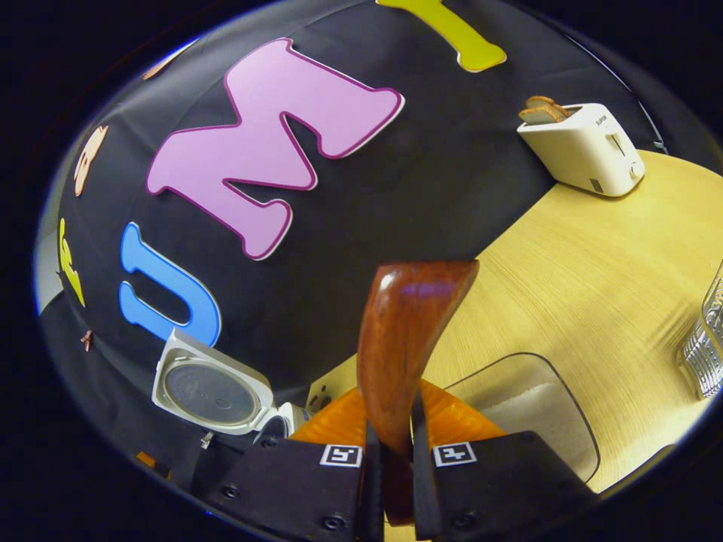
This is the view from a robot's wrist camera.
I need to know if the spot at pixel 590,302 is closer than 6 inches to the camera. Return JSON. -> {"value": false}
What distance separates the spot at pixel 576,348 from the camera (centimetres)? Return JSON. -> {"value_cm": 18.0}
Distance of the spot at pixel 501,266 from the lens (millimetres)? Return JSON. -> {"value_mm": 396}
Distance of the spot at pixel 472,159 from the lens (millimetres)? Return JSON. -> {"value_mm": 344}
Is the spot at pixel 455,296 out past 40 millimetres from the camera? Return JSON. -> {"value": true}
